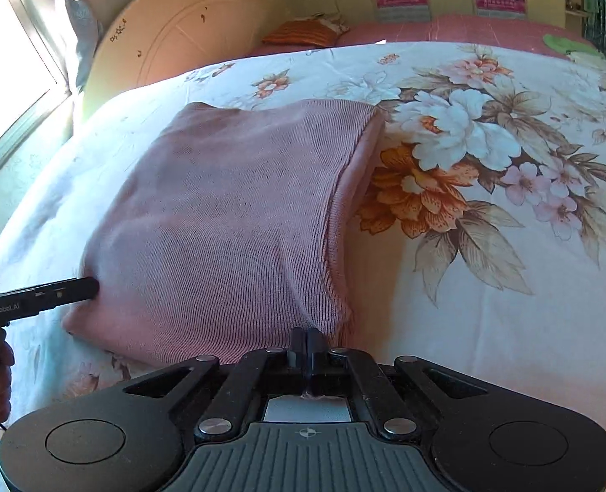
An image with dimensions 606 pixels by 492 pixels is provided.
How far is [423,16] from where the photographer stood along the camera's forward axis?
167.8cm

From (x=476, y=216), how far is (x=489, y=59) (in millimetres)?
289

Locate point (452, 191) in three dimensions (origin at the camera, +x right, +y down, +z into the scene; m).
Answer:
(0.100, -0.038, 0.194)

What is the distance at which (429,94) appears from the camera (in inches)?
10.85

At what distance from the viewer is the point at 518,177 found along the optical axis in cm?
18.2

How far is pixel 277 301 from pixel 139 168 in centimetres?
21.4

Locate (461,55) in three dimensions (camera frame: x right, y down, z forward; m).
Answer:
(0.209, -0.258, 0.326)

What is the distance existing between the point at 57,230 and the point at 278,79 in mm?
395

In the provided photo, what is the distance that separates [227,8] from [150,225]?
1588 mm

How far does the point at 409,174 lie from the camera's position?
21.6 cm

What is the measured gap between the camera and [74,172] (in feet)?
1.50

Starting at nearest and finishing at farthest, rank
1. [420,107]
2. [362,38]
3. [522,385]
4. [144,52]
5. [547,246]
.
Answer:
[522,385], [547,246], [420,107], [144,52], [362,38]

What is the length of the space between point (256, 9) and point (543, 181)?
1.88m

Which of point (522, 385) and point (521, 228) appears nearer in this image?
point (522, 385)

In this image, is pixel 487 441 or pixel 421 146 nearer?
pixel 487 441

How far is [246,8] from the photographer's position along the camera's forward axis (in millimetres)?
1358

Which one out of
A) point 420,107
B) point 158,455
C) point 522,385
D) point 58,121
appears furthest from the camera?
point 58,121

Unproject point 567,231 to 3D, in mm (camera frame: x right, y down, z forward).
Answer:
(162, -11, 143)

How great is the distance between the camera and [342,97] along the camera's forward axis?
0.32 m

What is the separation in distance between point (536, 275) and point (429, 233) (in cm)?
7.0

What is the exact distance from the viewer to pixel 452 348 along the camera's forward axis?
0.13 metres

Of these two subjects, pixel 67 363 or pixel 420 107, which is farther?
pixel 420 107

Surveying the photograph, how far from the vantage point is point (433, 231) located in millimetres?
178
